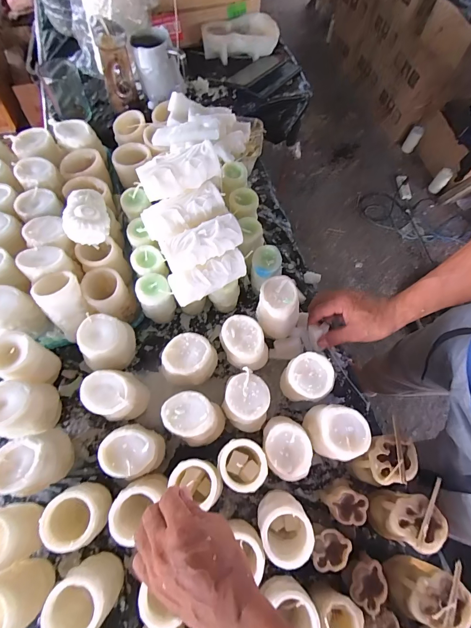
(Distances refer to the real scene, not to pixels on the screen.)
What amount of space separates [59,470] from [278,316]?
365mm

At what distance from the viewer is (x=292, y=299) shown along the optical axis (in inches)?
19.03

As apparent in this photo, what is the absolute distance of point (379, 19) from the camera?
5.249 ft

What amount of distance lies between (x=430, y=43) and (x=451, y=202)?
68.5cm

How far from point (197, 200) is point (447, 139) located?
1730mm

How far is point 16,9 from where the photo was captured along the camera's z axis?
1558 mm

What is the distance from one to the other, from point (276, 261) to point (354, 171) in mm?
1371

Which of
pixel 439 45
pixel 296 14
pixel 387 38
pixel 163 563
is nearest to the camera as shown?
pixel 163 563

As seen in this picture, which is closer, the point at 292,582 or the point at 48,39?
the point at 292,582

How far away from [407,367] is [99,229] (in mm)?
725

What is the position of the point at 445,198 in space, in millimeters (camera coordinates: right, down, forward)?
(1007, -553, 1536)

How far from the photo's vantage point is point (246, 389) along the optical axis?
0.44 meters

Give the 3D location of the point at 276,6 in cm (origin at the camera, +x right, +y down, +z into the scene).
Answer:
(26.7, -199.4, 207.7)

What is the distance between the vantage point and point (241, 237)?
1.470 feet

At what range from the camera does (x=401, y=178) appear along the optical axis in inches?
60.75

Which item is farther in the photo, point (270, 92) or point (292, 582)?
point (270, 92)

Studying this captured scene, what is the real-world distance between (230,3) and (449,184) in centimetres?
127.6

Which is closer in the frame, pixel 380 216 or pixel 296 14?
pixel 380 216

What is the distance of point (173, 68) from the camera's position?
0.65 meters

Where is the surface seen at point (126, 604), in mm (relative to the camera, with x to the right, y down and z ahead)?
(-144, 382, 421)

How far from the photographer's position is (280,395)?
535 millimetres

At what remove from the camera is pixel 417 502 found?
0.41 meters

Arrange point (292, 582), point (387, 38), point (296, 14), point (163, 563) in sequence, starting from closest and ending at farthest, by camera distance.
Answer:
point (163, 563) → point (292, 582) → point (387, 38) → point (296, 14)
